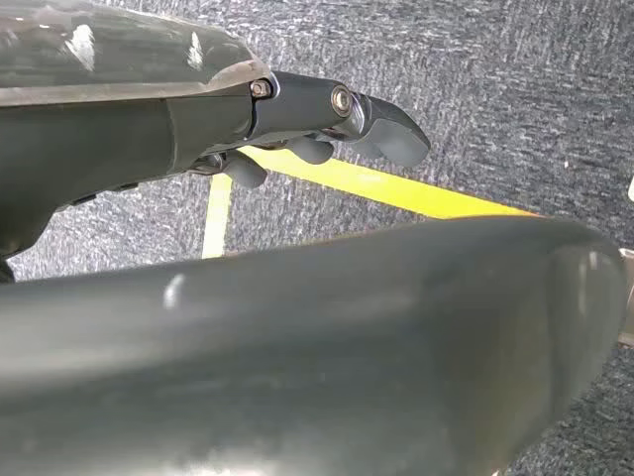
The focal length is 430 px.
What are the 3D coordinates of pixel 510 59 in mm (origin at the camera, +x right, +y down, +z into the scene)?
(242, -224, 535)

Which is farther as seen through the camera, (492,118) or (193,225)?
(193,225)

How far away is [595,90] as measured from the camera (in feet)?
1.65

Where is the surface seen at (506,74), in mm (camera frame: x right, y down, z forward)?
(240, -206, 542)

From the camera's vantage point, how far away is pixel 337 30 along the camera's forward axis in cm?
63.4

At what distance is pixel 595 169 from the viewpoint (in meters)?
0.52

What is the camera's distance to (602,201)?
1.734 feet

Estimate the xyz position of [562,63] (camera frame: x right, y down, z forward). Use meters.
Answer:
(0.292, -0.208, 0.510)

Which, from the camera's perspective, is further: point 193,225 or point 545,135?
point 193,225

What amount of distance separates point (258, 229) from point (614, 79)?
564 mm

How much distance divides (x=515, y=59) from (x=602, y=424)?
1.686 ft

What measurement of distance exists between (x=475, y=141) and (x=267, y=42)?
367mm

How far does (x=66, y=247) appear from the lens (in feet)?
3.45

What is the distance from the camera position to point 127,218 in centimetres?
90.9

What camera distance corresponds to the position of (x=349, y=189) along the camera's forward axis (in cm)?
68.3

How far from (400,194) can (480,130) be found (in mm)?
143

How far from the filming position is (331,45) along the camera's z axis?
2.110 feet

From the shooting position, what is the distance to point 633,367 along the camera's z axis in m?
0.56

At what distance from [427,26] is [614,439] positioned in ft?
2.06

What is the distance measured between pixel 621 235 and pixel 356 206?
353 mm

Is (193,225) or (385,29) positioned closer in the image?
(385,29)
